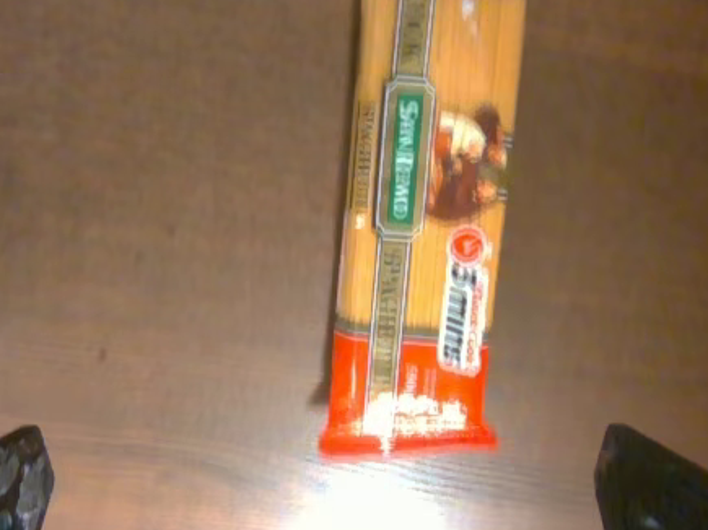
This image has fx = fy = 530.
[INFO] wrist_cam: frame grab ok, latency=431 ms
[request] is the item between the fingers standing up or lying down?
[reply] lying flat
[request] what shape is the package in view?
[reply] It's long, narrow and roughly rectangular.
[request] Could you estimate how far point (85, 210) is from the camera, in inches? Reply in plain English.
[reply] The range from the camera to point (85, 210) is 11in.
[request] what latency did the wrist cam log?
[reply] The logged latency was 431 ms.
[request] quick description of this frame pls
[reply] A pack of spaghetti with a red end lies on a brown wooden surface, with dark gripper fingertips at the lower left and right edges.
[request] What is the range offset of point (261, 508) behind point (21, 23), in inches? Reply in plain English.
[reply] The distance from the camera to point (261, 508) exceeds that to point (21, 23) by 2in.
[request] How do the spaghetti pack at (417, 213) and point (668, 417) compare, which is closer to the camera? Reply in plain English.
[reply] Of the spaghetti pack at (417, 213) and point (668, 417), nearest the camera position is the spaghetti pack at (417, 213).
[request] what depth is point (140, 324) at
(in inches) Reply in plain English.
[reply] The camera sees point (140, 324) at a depth of 11in.
